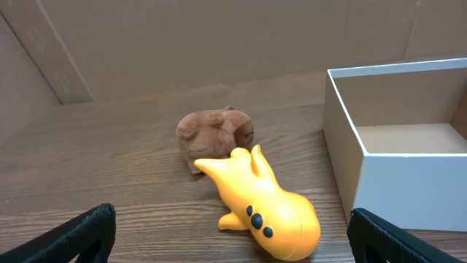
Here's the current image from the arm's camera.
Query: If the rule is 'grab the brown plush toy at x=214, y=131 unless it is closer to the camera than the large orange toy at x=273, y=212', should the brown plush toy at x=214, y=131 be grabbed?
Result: Yes.
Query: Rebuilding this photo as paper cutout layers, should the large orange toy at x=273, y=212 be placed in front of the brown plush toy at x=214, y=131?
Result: Yes.
